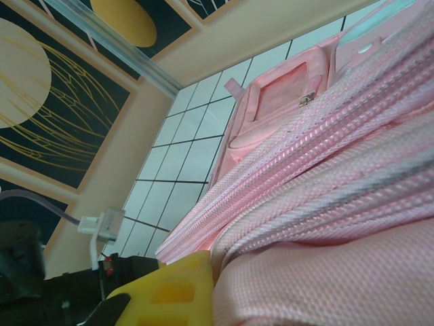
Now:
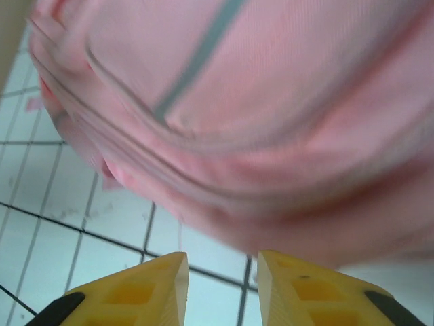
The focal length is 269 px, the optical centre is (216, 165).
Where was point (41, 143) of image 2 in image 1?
[165, 230]
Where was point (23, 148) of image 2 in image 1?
[150, 229]
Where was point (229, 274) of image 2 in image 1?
out of view
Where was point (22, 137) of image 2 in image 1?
[149, 219]
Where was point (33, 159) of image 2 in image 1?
[158, 242]
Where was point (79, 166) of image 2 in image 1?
hidden
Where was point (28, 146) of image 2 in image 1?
[154, 229]
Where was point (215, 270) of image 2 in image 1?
out of view
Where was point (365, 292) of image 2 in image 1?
on the gripper
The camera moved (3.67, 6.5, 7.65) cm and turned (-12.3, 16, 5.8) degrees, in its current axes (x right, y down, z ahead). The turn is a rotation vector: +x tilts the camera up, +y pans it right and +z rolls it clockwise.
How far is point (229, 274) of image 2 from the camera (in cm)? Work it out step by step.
In image 1: out of view, so can't triangulate
Depth by eye ≈ 18.6 cm
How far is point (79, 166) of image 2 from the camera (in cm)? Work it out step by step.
In image 1: hidden, so can't triangulate
Depth by eye ≈ 32.5 cm
